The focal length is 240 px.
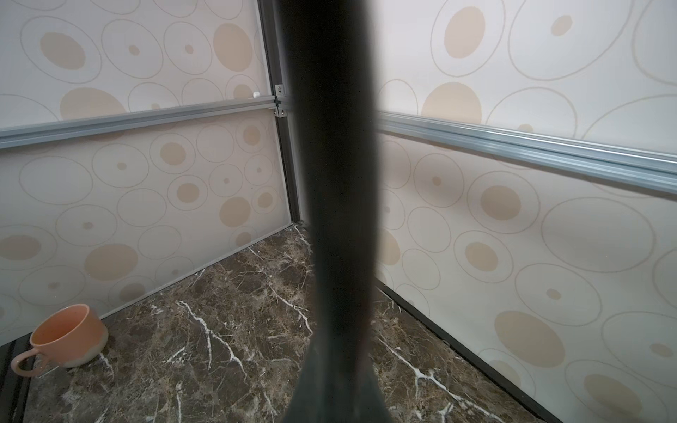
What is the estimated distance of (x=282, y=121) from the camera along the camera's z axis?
0.799 m

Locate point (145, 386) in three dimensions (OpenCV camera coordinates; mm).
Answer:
(-388, 332, 477)

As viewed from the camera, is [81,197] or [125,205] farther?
[125,205]

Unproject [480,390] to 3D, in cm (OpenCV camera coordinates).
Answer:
(4.0, 4.8, 6.7)

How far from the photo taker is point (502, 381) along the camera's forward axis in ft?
1.595

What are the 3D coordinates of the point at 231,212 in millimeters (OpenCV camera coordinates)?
(-363, 6, 812)

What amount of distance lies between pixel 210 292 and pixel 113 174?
0.364 meters

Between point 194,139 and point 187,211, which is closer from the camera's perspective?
point 194,139

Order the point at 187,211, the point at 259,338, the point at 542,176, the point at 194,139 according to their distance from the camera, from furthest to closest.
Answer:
the point at 187,211 > the point at 194,139 > the point at 259,338 > the point at 542,176

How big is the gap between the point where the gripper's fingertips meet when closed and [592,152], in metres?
0.358

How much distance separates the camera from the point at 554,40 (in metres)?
0.281

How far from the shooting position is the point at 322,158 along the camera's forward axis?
0.264ft

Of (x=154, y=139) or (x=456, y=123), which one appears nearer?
(x=456, y=123)

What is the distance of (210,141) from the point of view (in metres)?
0.694

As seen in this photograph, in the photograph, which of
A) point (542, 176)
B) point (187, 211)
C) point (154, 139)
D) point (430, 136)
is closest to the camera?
point (542, 176)

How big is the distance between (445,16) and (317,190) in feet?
1.368

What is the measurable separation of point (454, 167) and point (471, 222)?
10.2 cm

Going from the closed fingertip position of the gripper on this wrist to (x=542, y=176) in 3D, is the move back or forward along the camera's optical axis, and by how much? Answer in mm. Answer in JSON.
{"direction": "forward", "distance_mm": 242}

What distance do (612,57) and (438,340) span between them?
20.38 inches

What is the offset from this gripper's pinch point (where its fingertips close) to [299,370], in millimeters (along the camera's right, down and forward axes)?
(-80, 261, 397)

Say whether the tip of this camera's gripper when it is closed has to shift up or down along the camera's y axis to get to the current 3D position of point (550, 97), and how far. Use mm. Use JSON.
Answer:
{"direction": "up", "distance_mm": 184}

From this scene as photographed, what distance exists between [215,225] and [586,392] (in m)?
0.940

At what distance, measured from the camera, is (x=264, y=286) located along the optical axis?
67.6 cm

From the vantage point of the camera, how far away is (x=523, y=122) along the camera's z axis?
33.0 cm

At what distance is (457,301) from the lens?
1.738ft

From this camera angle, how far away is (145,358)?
522mm

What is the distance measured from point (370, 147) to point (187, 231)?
2.677 feet
